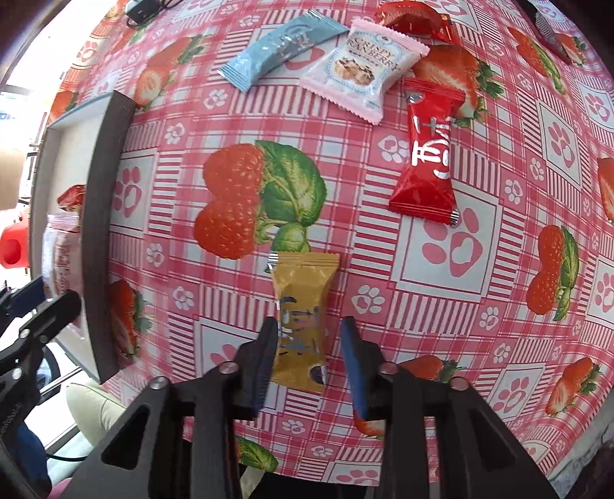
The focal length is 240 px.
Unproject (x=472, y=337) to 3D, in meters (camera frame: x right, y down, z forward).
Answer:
(0.125, 0.058, 0.145)

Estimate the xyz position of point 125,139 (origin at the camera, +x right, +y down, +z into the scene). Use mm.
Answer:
(-174, -115, 149)

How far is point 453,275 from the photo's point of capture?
14.1 cm

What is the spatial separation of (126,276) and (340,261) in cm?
19.2

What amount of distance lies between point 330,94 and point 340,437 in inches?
10.68

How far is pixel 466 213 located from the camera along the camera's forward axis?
0.13 metres

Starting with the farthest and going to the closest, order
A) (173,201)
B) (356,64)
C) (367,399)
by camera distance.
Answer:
(173,201)
(356,64)
(367,399)

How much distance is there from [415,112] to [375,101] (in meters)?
0.03

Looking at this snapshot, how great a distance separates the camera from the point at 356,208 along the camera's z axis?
0.14 m

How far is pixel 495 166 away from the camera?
12.4 centimetres

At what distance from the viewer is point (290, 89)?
133mm

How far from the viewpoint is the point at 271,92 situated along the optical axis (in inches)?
5.30

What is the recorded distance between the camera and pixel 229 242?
0.15 m

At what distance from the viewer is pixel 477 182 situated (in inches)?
5.06

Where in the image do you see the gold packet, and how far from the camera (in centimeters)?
[301,319], 14.4 centimeters

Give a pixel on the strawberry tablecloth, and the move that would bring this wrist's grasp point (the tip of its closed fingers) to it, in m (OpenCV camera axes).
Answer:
[441,307], offset (0.090, -0.005, 0.016)

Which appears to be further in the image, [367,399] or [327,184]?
[327,184]

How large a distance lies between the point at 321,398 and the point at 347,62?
0.24 meters

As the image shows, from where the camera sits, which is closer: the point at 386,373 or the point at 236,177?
the point at 386,373
